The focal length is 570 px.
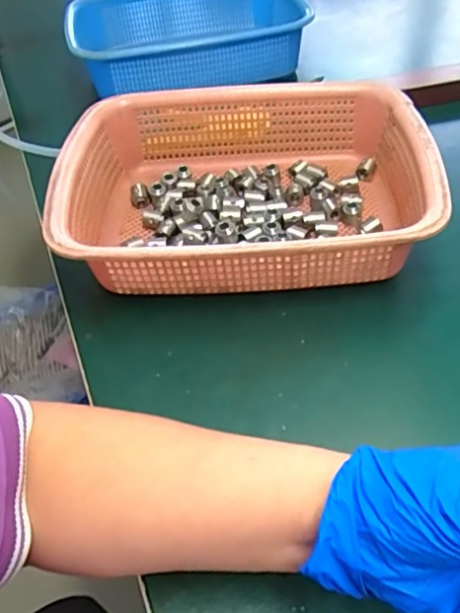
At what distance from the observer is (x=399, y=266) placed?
16.94 inches

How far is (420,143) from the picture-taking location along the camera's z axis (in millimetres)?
442

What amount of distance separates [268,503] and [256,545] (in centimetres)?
2.1

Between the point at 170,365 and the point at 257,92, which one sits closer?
the point at 170,365

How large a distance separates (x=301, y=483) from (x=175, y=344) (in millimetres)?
184

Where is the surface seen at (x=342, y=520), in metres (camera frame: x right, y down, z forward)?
(0.047, 0.089, 0.246)

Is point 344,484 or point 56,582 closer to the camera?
point 344,484

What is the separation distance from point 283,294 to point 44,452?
21.4cm

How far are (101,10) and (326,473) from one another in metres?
0.74

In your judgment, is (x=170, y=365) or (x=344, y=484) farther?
(x=170, y=365)

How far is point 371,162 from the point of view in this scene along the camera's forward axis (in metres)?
0.52

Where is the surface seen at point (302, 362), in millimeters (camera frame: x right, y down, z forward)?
(52, 39, 408)

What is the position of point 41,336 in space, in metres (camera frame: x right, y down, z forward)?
(-0.390, 0.059, 1.219)

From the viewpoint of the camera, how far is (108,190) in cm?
52.5

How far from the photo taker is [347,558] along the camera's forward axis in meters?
0.25

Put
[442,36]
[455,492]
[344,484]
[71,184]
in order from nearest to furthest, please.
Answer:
[455,492]
[344,484]
[71,184]
[442,36]

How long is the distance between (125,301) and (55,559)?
19.5cm

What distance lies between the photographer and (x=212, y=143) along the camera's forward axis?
553mm

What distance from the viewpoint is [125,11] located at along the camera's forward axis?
2.610 ft

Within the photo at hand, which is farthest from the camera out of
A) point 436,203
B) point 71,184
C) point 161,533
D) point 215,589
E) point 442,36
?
point 442,36

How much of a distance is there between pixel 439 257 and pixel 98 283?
0.27m

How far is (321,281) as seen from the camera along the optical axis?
43.2 centimetres

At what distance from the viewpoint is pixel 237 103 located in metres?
0.53
